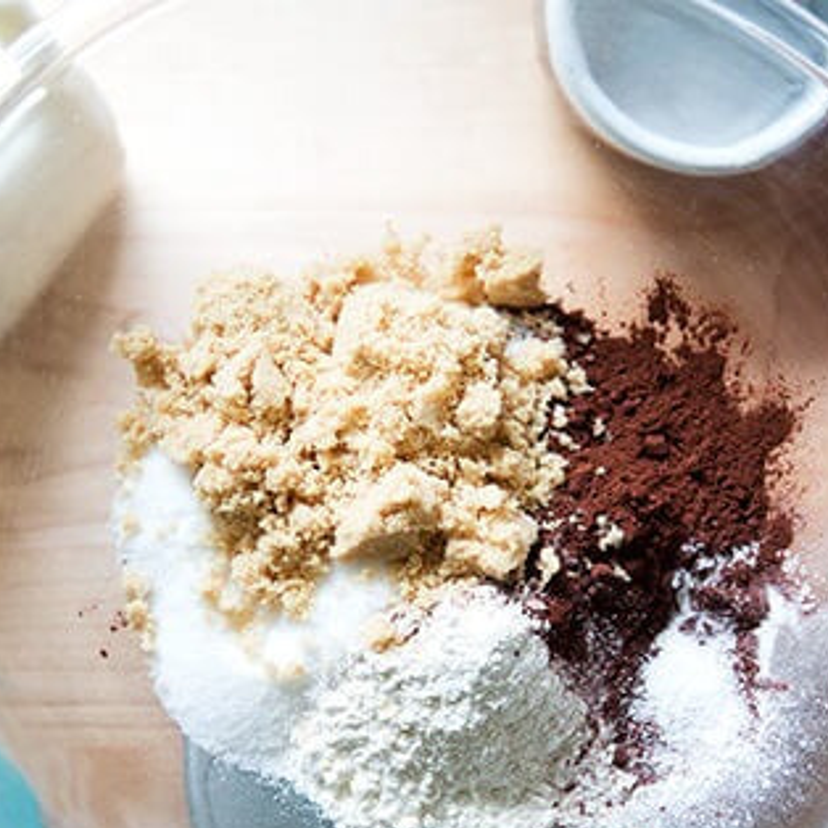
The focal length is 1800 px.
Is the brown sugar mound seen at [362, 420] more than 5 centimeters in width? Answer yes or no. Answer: yes
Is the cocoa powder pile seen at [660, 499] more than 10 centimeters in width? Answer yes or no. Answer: no
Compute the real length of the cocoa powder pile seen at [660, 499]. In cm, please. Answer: 11.8 centimeters
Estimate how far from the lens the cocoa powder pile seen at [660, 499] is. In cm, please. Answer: 44.8 centimeters
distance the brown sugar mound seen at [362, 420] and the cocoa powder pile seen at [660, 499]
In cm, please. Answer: 7.7 centimeters
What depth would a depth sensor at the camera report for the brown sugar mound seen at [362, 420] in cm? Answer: 43.8 centimeters
